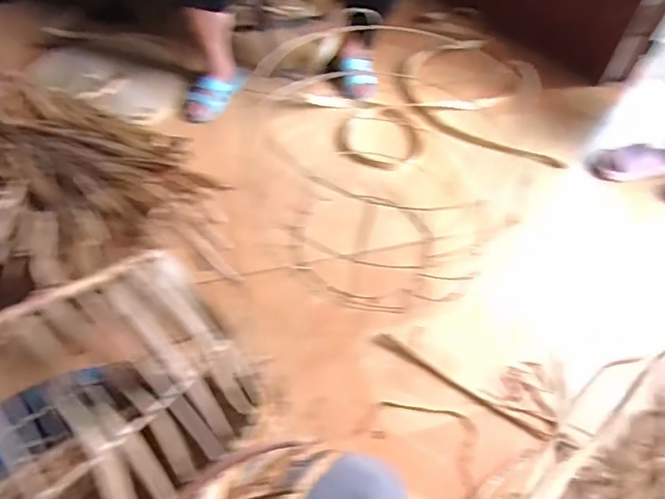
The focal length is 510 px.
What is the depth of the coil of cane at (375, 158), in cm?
138.3
